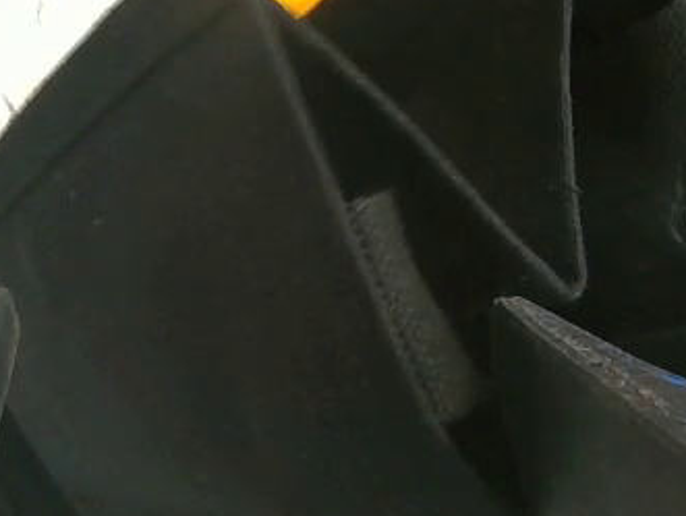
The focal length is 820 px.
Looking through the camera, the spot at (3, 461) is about 0.35 m away.
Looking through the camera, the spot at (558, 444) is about 0.12 m away.
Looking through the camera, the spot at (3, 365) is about 0.14 m away.
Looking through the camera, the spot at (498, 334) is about 0.15 m away.
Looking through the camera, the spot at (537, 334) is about 0.13 m away.
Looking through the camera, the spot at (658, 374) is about 0.11 m away.
